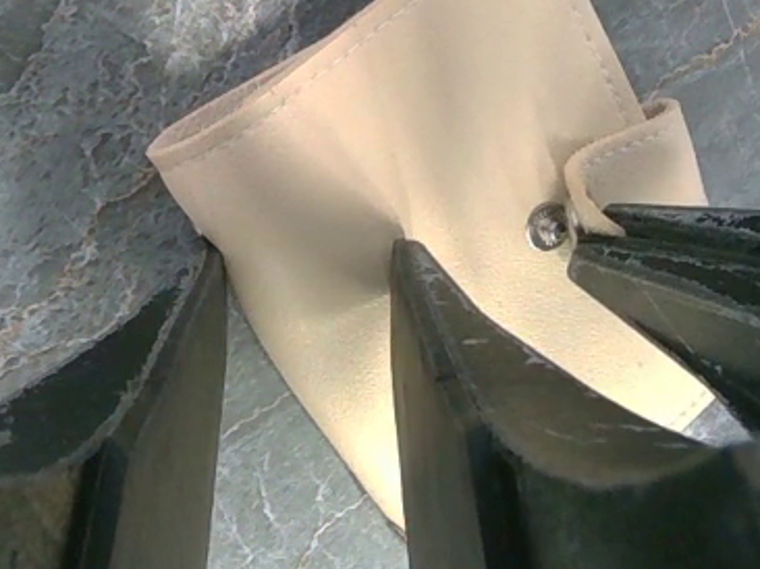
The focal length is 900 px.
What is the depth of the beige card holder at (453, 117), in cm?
16.1
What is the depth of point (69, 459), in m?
0.065
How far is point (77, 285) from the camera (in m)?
0.146
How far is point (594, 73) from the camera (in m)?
0.154
